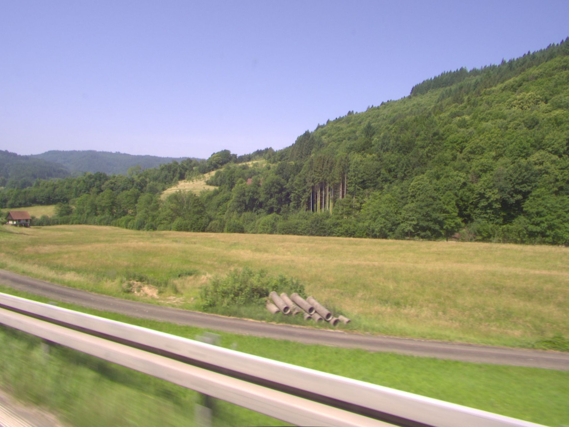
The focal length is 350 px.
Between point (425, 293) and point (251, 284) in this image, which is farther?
point (425, 293)

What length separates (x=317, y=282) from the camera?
46.8 metres

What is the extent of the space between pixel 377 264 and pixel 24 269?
44263 millimetres

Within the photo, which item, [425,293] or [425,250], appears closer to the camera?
[425,293]

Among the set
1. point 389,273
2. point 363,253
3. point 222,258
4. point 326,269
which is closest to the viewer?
point 389,273

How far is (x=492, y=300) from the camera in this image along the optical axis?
38026 mm

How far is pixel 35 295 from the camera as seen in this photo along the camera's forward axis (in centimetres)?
2568

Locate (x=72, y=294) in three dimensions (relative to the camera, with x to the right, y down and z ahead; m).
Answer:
(-16.71, 6.10, 27.47)

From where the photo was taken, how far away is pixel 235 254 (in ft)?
226

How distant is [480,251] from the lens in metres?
75.3

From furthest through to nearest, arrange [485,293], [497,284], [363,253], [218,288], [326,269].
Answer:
[363,253]
[326,269]
[497,284]
[485,293]
[218,288]

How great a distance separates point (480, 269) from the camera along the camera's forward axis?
49.9 metres

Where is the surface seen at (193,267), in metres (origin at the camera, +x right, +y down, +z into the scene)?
(-14.41, 8.25, 55.17)

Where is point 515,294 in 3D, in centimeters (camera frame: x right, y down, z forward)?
(2613, 884, 3918)

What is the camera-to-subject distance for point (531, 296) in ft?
126

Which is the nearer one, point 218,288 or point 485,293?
point 218,288

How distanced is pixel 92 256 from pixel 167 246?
51.8 feet

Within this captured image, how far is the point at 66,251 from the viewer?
71.9 metres

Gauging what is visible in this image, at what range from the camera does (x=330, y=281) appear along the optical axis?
154 feet

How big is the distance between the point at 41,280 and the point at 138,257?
118 feet

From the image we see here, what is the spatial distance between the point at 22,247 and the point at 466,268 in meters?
87.9

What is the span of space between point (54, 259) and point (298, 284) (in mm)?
51937

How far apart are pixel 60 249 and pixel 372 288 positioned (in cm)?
6804
